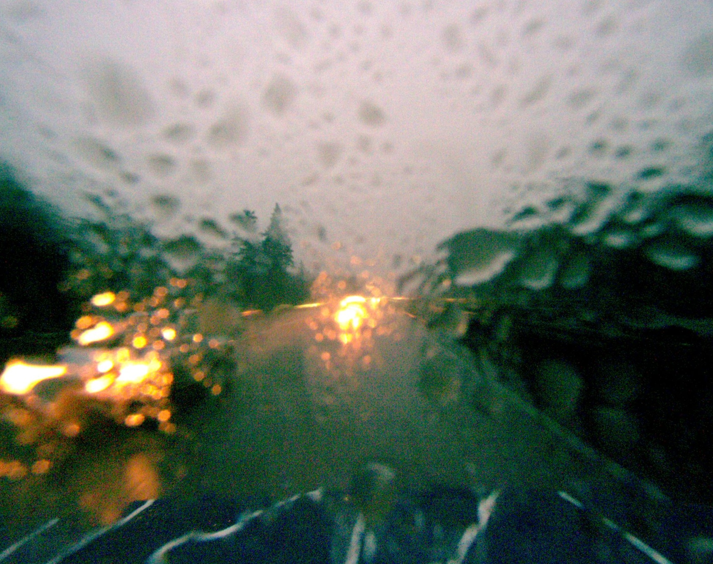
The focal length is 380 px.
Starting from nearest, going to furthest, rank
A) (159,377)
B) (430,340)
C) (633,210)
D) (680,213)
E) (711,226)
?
(159,377)
(430,340)
(711,226)
(680,213)
(633,210)

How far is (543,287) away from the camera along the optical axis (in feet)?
224

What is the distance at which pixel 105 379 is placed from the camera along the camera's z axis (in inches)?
192

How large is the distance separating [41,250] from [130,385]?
42.9 m

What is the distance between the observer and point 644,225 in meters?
42.1

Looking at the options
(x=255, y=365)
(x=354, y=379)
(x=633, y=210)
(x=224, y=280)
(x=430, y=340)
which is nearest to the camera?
(x=354, y=379)

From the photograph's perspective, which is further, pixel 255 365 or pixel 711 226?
pixel 711 226

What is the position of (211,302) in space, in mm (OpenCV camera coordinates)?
(-20027, 2921, 52848)

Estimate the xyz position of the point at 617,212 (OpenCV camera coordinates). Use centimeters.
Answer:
(3152, -829, 4500)

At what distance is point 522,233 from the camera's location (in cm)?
7224

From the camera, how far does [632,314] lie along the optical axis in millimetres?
5638

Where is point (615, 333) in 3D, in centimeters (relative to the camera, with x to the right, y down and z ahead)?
(454, 90, 642)

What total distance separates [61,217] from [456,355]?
36.8 meters

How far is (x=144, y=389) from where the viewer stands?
492 centimetres

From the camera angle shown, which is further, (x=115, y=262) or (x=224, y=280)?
(x=224, y=280)

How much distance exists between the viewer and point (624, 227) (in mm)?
42721

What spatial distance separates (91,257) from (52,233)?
7.69 m

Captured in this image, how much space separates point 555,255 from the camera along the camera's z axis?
58132 millimetres

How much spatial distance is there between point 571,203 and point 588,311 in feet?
187

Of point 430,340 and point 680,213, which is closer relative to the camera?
point 430,340

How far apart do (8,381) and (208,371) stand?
6.00 metres

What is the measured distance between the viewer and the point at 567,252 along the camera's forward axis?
57.7m

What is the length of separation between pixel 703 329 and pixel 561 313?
11.7 ft
